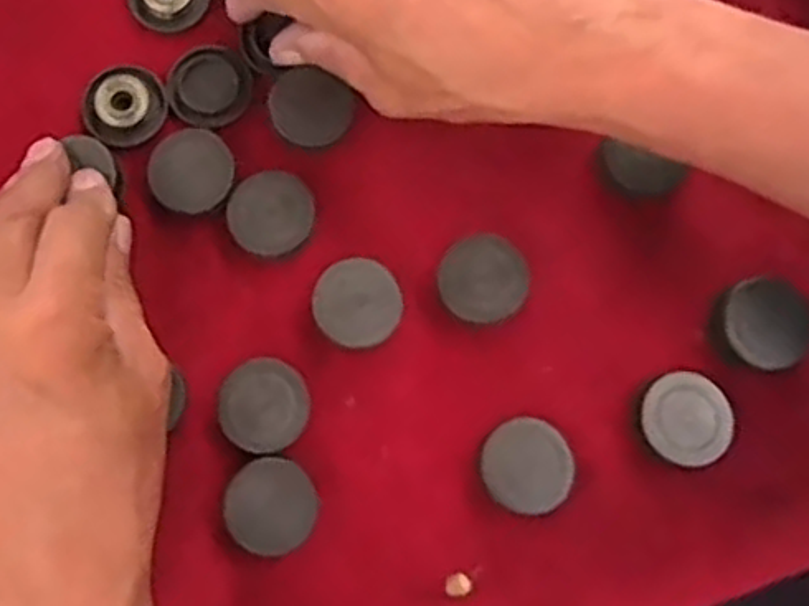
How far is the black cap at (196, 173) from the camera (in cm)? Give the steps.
Edges: (146, 171), (235, 170)
Physical size ≈ 3.4 cm
Apparent size = √((235 − 146)² + (171 − 170)²) = 89 px
Focal length ≈ 990 px
Distance from the camera = focal length × physical size / apparent size = 990 × 3.4 / 89 = 37.8 cm
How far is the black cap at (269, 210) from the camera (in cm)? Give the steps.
Edges: (224, 215), (315, 215)
Physical size ≈ 3.4 cm
Apparent size = 315 − 224 = 91 px
Distance from the camera = focal length × physical size / apparent size = 990 × 3.4 / 91 = 37.0 cm
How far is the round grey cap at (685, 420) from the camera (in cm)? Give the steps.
Edges: (635, 420), (735, 420)
Physical size ≈ 3.6 cm
Apparent size = 735 − 635 = 100 px
Distance from the camera = focal length × physical size / apparent size = 990 × 3.6 / 100 = 35.6 cm
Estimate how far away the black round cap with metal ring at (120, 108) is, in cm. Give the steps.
Edges: (81, 108), (168, 108)
Physical size ≈ 3.4 cm
Apparent size = 168 − 81 = 87 px
Distance from the camera = focal length × physical size / apparent size = 990 × 3.4 / 87 = 38.7 cm
